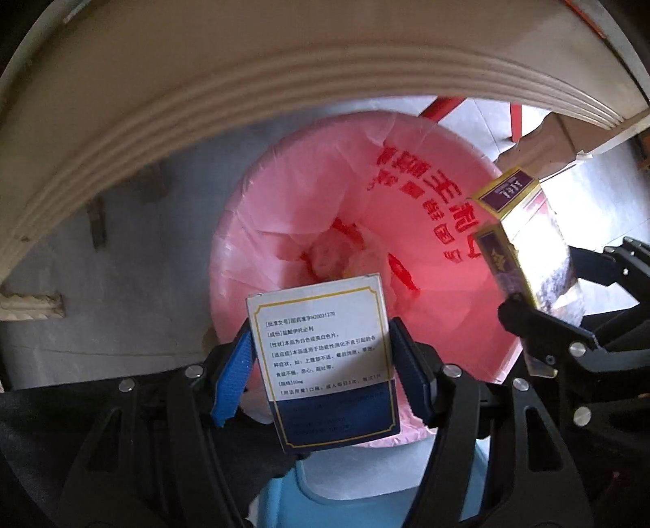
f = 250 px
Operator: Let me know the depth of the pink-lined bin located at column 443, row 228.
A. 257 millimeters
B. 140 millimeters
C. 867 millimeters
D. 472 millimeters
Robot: A
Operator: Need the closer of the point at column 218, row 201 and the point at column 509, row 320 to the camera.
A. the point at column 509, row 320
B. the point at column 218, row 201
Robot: A
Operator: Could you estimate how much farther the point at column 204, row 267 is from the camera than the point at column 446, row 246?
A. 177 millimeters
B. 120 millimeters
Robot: A
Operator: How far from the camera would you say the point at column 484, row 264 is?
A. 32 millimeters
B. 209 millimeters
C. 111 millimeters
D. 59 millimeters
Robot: B
